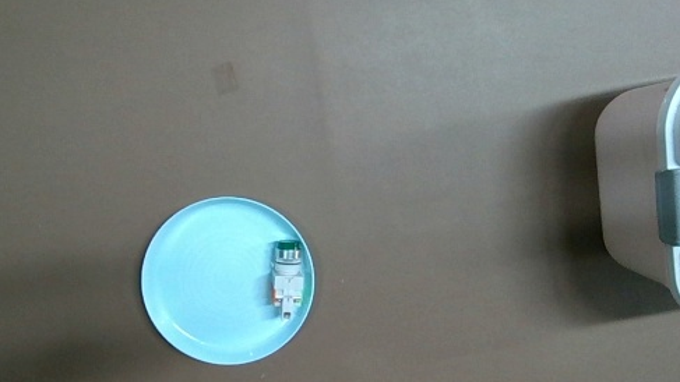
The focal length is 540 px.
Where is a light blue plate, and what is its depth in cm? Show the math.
Position in the image: (208, 293)
Opposite edges: (140, 280), (314, 280)
Span in pixels = 314 - 140 = 174 px
Actual span: about 18.7 cm
Depth = focal length * actual span / span in pixels = 540 * 18.7 / 174 = 58.0 cm
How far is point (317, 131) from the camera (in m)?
0.574
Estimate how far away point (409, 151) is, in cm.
57.9
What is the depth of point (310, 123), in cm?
57.2
